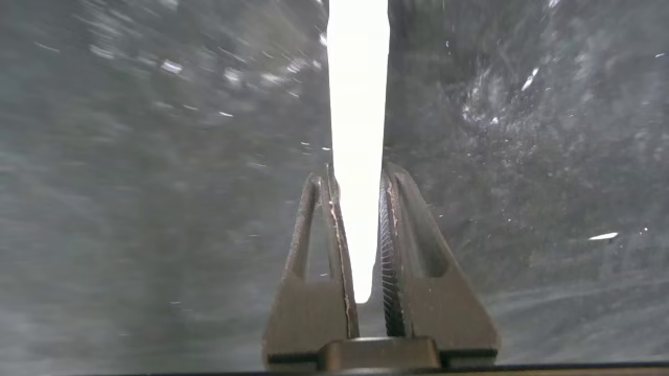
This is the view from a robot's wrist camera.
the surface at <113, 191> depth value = 18.9 cm
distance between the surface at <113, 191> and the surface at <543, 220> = 27.2 cm
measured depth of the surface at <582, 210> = 22.7 cm
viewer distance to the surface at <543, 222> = 23.0 cm
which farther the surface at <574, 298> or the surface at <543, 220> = The surface at <574, 298>
